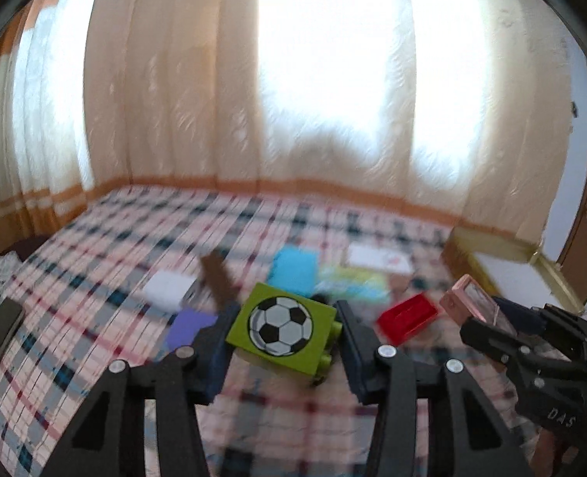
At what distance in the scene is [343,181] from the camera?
427 millimetres

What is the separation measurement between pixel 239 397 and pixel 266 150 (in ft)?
1.197

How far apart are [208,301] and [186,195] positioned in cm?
28.7

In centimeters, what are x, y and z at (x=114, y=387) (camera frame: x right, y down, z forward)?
(-5.7, 4.7, 4.7)

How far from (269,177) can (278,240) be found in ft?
0.496

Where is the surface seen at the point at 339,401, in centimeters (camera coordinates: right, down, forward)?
(3.5, 11.8, 14.1)

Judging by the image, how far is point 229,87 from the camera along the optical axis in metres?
0.323

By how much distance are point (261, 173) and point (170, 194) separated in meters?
0.197

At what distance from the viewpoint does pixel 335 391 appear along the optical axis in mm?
148

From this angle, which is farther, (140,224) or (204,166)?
(204,166)

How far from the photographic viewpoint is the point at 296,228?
1.148ft

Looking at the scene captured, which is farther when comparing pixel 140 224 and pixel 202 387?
pixel 140 224

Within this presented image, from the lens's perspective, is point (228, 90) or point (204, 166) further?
point (204, 166)

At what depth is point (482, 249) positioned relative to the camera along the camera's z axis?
1.048 feet

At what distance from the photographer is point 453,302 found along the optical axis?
0.125 meters

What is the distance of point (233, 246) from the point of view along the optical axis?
29.8 cm

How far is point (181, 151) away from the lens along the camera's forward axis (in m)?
0.408

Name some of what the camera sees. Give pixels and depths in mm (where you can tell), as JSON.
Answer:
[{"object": "brown bar", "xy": [217, 278], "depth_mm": 223}, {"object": "blue card", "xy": [294, 268], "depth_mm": 221}, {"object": "red tray", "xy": [407, 317], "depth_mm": 191}, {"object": "gold-edged open box", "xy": [506, 268]}, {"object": "plaid-covered bed", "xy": [99, 253], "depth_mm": 249}]
